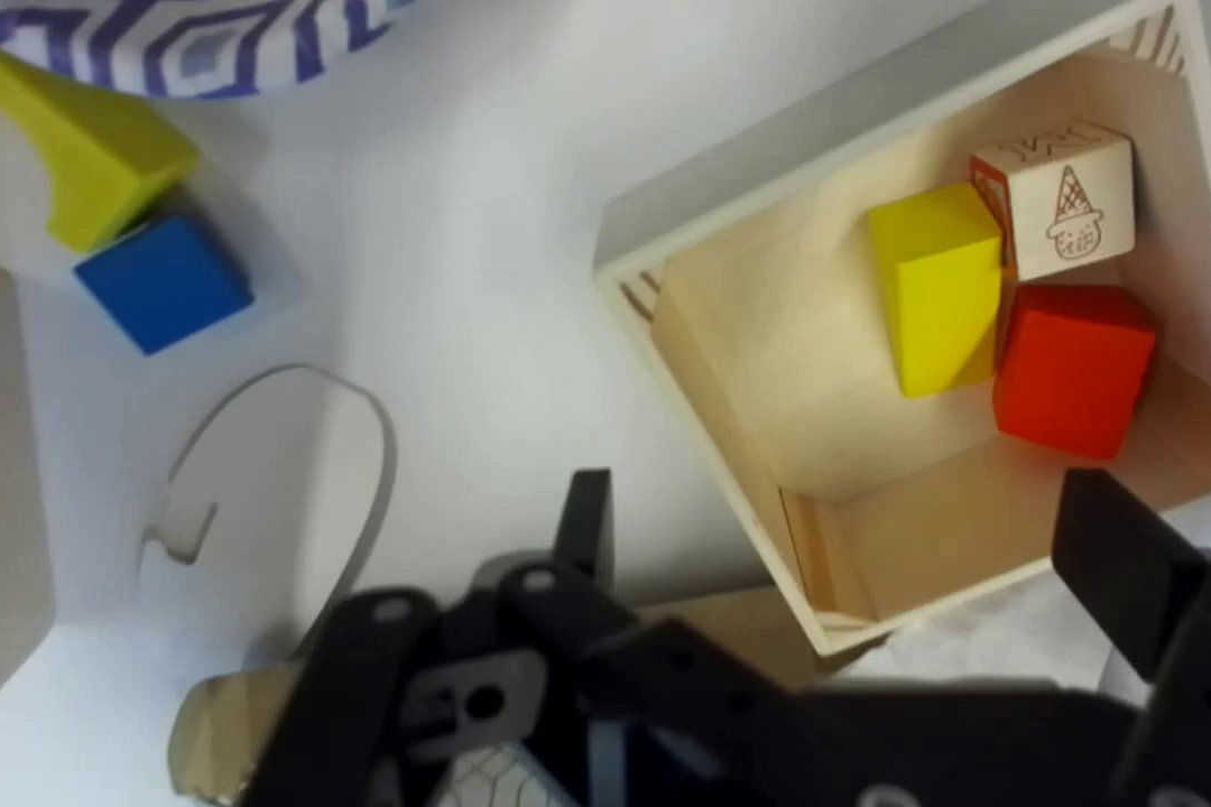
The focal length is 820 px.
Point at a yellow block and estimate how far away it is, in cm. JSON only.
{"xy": [946, 298], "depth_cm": 23.0}
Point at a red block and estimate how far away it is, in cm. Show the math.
Position in the image: (1075, 369)
Edge pixels: (1056, 449), (1093, 286)
Apparent span = sqrt((1093 - 1056)^2 + (449 - 286)^2) = 167 px
Actual span ≈ 4.8 cm
Distance = focal length * actual span / apparent span = 820 * 4.8 / 167 = 23.6 cm
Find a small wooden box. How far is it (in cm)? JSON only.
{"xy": [829, 132], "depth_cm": 18.4}
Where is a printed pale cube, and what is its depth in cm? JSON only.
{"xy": [1072, 207], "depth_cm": 20.7}
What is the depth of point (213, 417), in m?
0.260
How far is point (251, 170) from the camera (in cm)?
22.7
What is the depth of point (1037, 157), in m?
0.208
